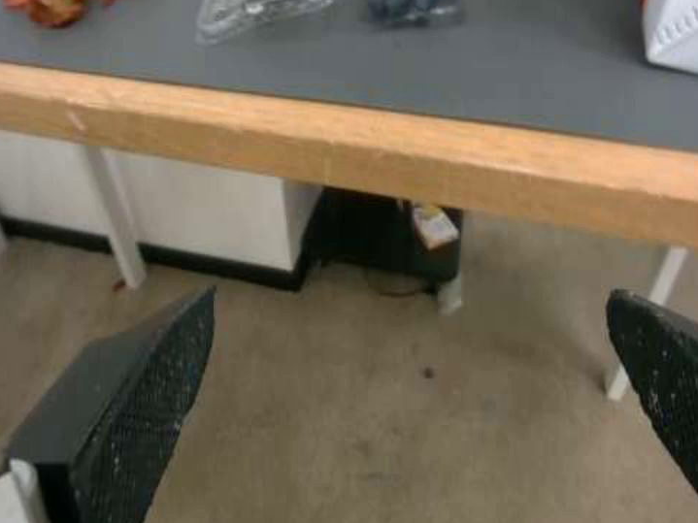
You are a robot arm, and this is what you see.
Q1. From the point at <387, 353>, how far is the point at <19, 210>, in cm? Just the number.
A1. 116.1

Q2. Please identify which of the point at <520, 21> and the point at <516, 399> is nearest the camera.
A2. point at <520, 21>

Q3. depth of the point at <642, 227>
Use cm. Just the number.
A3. 22.1

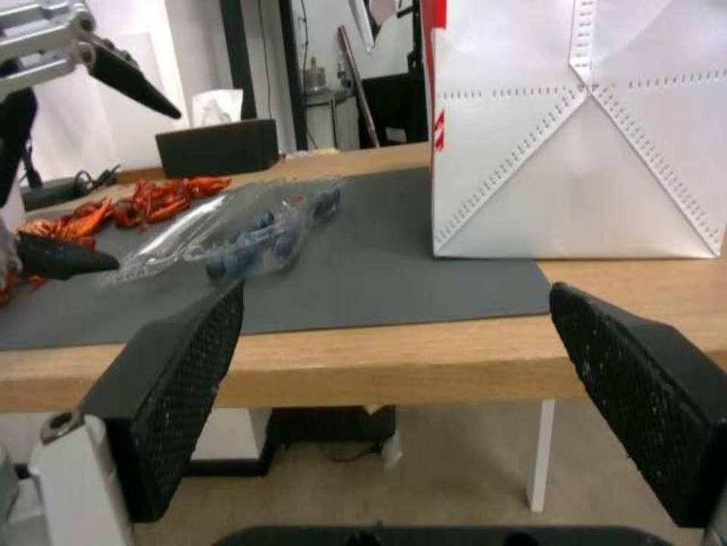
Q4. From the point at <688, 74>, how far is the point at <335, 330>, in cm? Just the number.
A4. 24.8

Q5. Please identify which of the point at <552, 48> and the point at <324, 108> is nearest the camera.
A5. point at <552, 48>

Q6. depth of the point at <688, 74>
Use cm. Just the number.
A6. 22.1

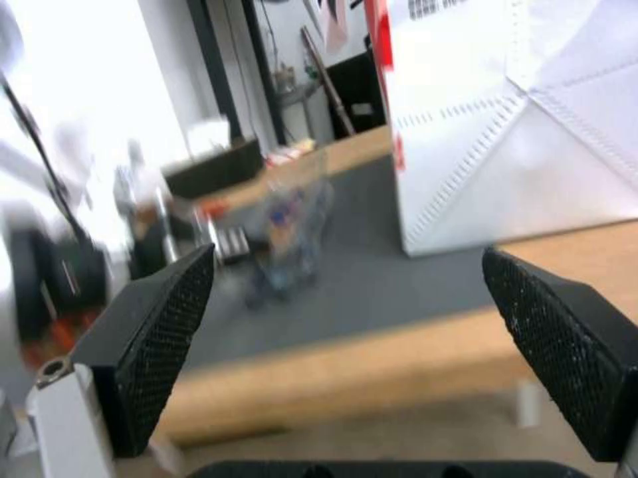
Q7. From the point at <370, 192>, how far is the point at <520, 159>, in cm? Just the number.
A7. 24.7

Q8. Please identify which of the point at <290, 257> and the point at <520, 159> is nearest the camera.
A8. point at <520, 159>

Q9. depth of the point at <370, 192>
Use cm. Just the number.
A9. 48.3

